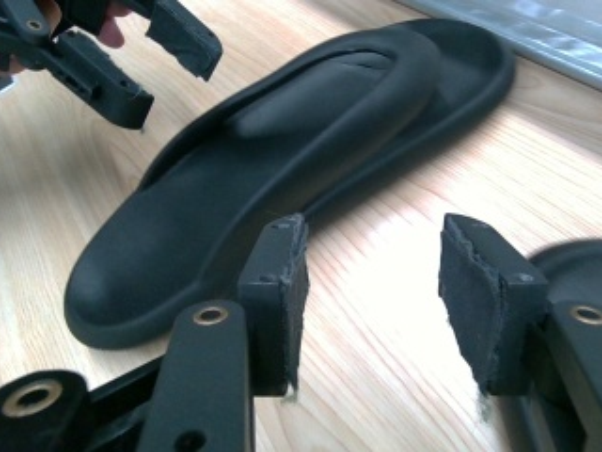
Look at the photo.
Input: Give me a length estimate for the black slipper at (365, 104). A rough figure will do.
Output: My estimate is 0.28 meters.
